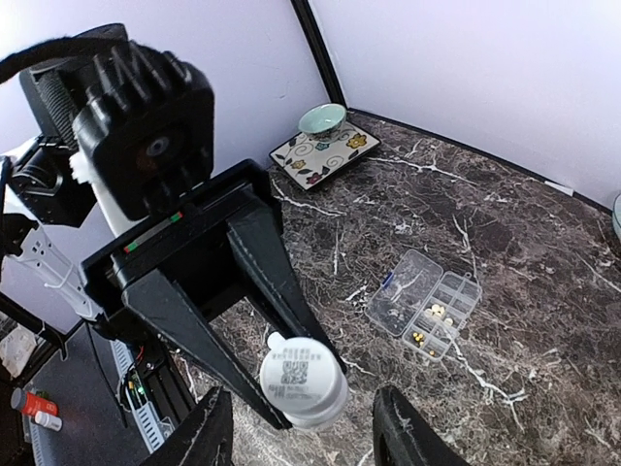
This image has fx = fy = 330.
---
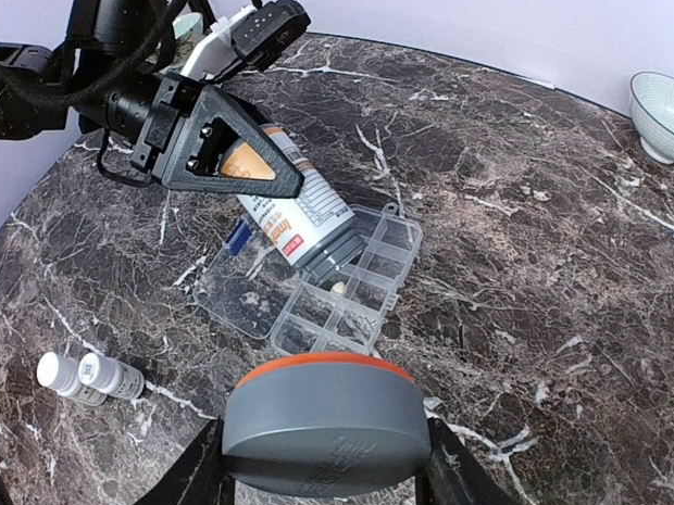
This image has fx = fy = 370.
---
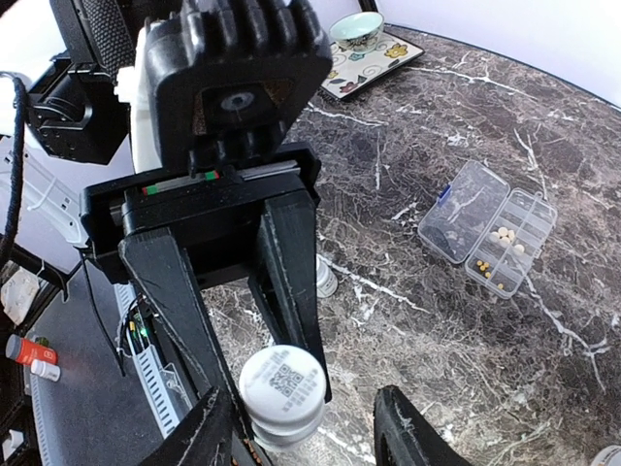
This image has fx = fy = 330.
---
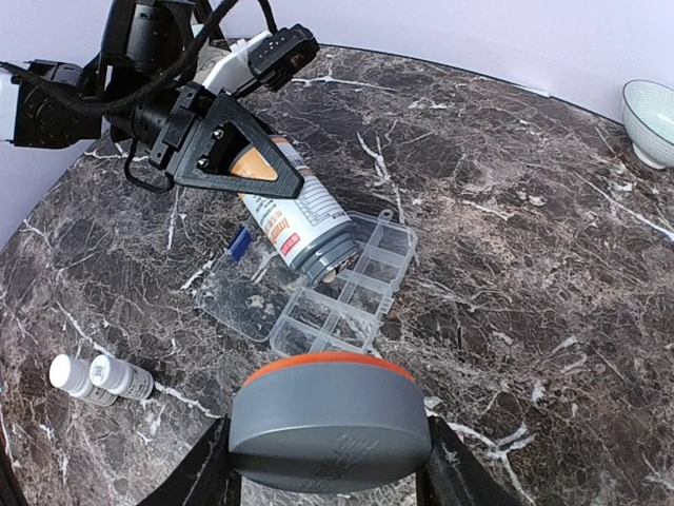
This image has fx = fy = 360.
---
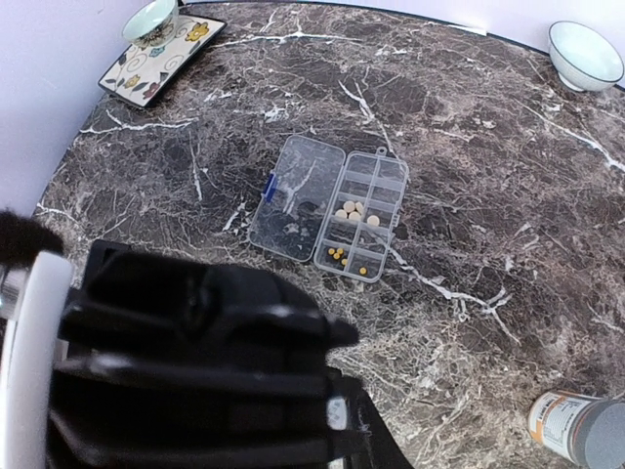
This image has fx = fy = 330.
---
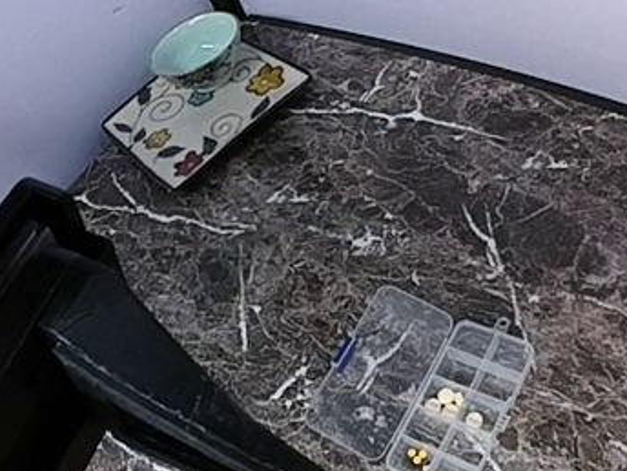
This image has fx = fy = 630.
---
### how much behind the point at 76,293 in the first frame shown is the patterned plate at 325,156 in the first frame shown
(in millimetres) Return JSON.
{"estimate_mm": 313}

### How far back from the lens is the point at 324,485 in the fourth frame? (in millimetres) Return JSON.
{"estimate_mm": 86}

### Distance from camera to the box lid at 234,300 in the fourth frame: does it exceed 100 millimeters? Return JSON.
{"estimate": true}

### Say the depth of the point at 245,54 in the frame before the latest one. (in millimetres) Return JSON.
{"estimate_mm": 463}

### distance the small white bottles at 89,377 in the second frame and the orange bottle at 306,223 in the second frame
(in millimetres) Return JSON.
{"estimate_mm": 193}

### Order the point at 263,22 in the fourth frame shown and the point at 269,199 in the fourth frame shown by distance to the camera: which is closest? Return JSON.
{"estimate": "point at 269,199 in the fourth frame shown"}

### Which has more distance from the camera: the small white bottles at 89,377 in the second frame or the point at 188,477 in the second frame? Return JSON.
{"estimate": "small white bottles at 89,377 in the second frame"}

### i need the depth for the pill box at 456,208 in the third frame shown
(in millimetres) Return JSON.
{"estimate_mm": 383}

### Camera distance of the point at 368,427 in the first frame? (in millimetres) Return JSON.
{"estimate_mm": 379}

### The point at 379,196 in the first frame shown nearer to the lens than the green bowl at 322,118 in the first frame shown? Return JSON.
{"estimate": true}

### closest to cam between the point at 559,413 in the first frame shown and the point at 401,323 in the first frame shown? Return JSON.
{"estimate": "point at 559,413 in the first frame shown"}

